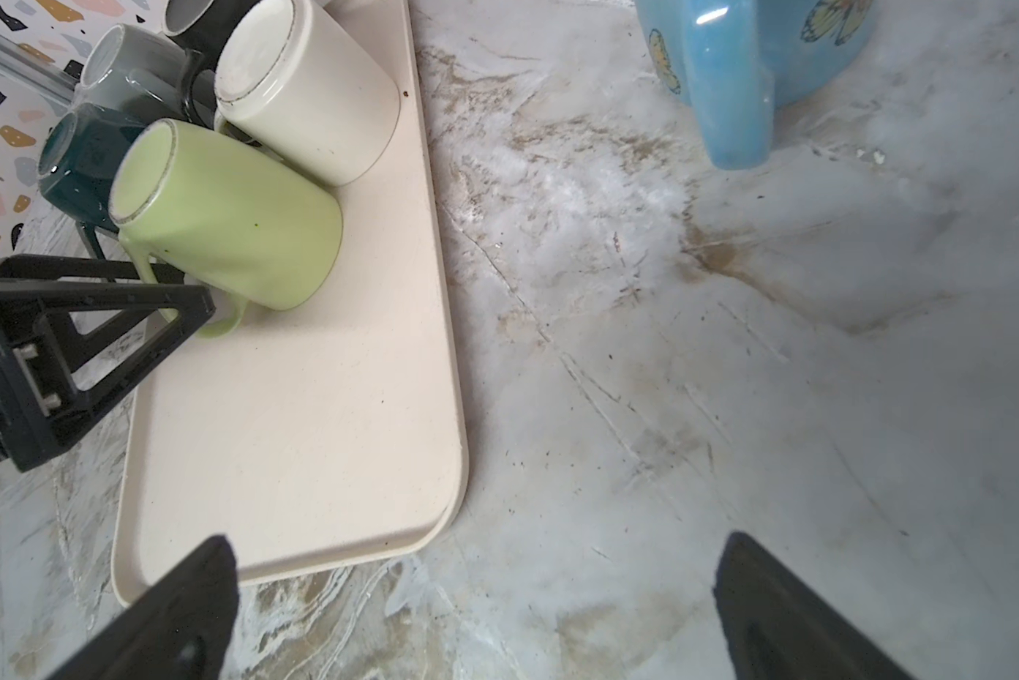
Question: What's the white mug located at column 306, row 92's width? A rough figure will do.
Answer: 76 millimeters

